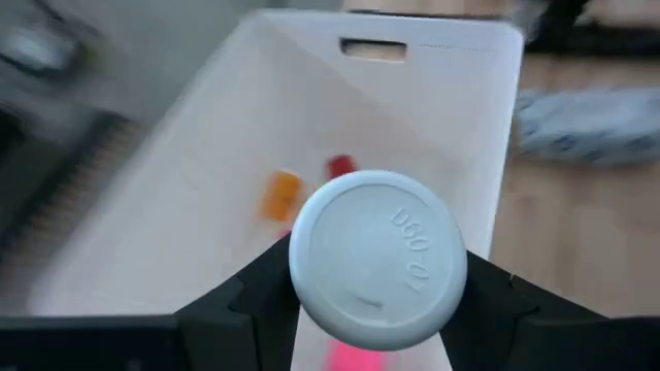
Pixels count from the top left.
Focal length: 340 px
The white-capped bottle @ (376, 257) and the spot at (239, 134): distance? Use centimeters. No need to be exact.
My estimate is 36 cm.

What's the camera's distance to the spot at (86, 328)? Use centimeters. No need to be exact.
I'd say 3 cm.

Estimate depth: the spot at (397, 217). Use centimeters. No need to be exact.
It's about 8 cm away.

